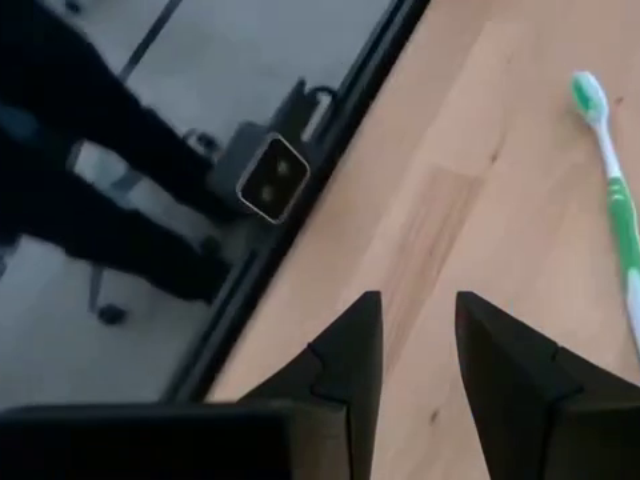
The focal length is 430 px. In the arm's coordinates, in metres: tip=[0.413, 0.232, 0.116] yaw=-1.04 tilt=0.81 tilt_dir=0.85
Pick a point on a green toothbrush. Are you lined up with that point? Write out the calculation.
Green toothbrush: at (622, 246)
Going straight down, the gripper lands at: (479, 363)
Gap right in the image ≈ 0.075 m
Gap up in the image ≈ 0.055 m
Image right, in the arm's axes = (cos(yaw), sin(yaw)) = (cos(-1.04), sin(-1.04)) = (0.506, -0.862)
Image up, in the arm's axes = (-sin(yaw), cos(yaw)) = (0.862, 0.506)
Move = gap right × image right + gap up × image up = 0.075 × (0.506, -0.862) + 0.055 × (0.862, 0.506) = (0.085, -0.037) m
Target = tip + move = (0.413, 0.232) + (0.085, -0.037) = (0.498, 0.195) m
Distance to move = √(0.085² + (-0.037)²) = 0.093 m
Lined up (within 0.02 m)? 0.093 ≥ 0.02, so no
